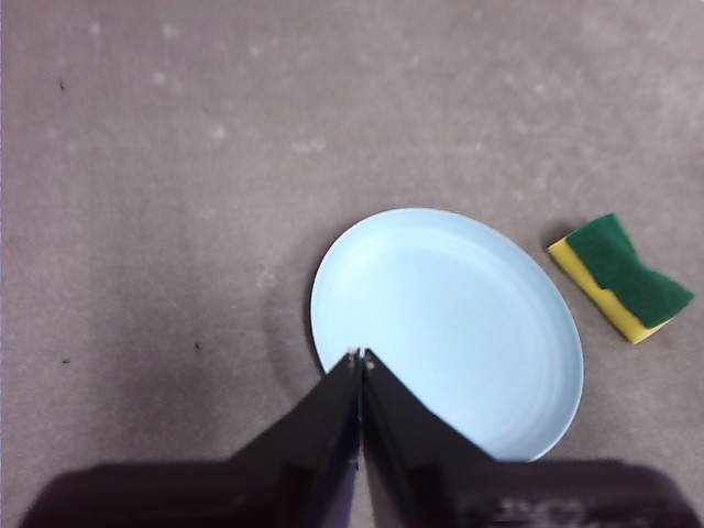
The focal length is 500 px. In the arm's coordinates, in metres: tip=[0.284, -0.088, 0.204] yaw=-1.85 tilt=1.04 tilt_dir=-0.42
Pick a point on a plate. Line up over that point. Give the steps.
Plate: pixel (447, 330)
Going straight down, the gripper lands at: (279, 522)
Offset right in the picture ≈ 0.112 m
Offset up in the picture ≈ 0.133 m
Picture right, in the arm's axes = (cos(yaw), sin(yaw)) = (cos(-1.85), sin(-1.85)) = (-0.276, -0.961)
Picture up, in the arm's axes = (-sin(yaw), cos(yaw)) = (0.961, -0.276)
Move = offset right × picture right + offset up × picture up = 0.112 × (-0.276, -0.961) + 0.133 × (0.961, -0.276) = (0.097, -0.144) m
Goal = tip + move = (0.284, -0.088) + (0.097, -0.144) = (0.381, -0.232) m
Length of the move = √(0.097² + (-0.144)²) = 0.174 m
Lined up already (within 0.02 m)? 0.174 ≥ 0.02, so no
